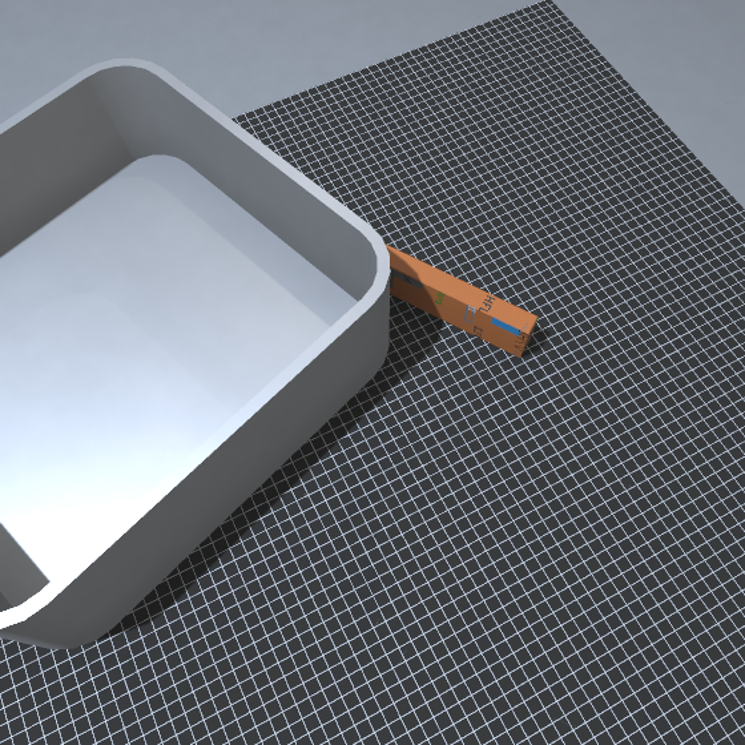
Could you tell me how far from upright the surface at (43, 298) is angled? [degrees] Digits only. 90
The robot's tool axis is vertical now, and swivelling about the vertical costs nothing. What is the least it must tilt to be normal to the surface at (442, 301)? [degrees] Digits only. 89
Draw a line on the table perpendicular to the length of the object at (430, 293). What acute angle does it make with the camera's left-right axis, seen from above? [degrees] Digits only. 58
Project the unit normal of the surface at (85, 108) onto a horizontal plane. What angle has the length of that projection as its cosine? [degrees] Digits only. 0
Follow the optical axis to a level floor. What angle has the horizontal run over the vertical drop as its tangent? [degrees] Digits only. 26
